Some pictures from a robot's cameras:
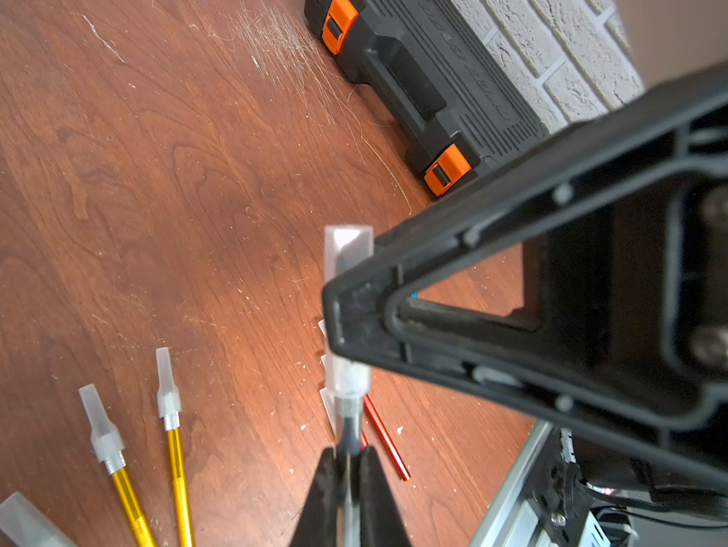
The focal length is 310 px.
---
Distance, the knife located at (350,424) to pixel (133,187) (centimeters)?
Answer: Around 25.2 cm
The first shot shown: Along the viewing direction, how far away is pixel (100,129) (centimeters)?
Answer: Around 23.7 cm
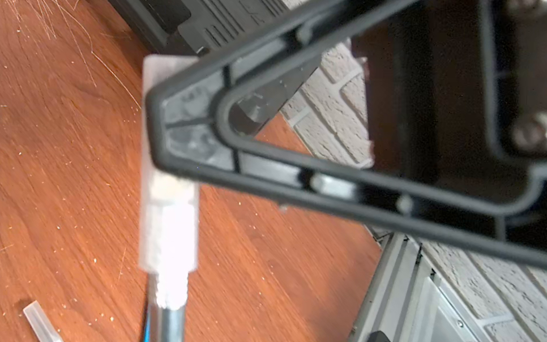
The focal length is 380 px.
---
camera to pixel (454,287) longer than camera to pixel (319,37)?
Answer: Yes
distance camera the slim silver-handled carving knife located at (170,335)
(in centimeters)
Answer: Around 7.6 cm
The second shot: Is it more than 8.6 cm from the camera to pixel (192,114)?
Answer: No
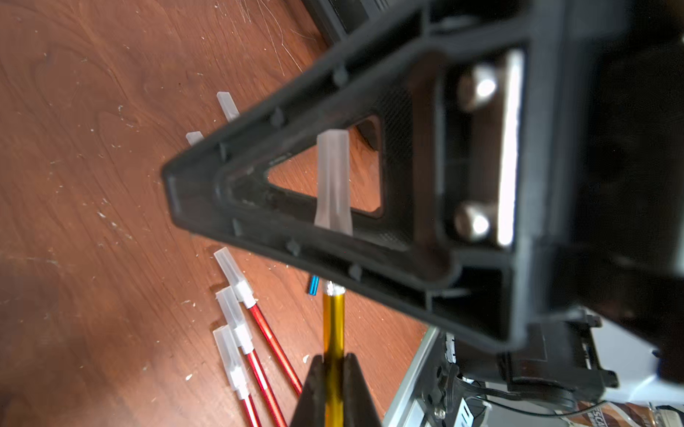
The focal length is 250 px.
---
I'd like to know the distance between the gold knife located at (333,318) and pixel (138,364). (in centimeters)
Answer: Around 14.1 cm
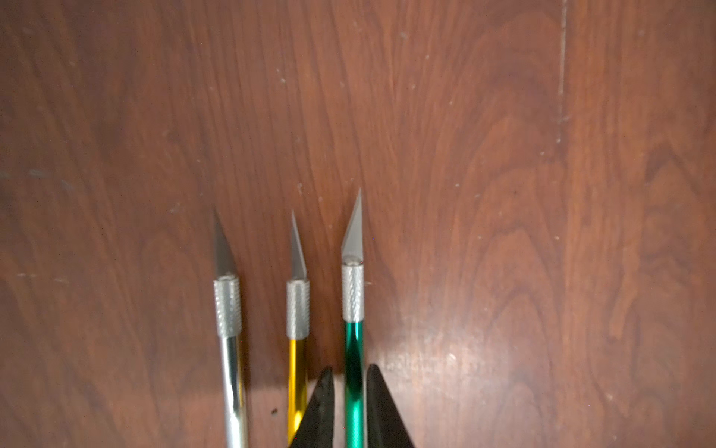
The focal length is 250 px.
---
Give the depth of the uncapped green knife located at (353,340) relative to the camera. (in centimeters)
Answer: Around 9.7 cm
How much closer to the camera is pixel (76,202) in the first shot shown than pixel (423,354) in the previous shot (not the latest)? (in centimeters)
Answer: 9.8 cm
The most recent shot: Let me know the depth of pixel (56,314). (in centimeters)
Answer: Around 9.6 cm
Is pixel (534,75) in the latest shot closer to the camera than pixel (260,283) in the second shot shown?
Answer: Yes
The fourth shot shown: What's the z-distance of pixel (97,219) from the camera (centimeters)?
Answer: Around 9.3 cm
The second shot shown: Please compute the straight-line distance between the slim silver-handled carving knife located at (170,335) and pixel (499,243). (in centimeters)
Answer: Around 6.2 cm
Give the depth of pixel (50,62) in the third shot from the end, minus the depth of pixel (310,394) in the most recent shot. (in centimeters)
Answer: 20.6 cm
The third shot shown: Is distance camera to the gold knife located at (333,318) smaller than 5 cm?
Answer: No
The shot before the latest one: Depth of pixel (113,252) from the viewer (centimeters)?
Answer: Around 15.0 cm
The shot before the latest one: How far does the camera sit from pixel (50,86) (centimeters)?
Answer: Around 15.4 cm
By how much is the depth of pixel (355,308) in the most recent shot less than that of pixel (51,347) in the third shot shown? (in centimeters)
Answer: 2.8 cm
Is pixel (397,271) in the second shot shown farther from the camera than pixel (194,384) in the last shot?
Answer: Yes
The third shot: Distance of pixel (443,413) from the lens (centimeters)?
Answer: Around 28.4 cm
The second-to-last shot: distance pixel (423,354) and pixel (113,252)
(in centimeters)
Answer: Around 32.3 cm
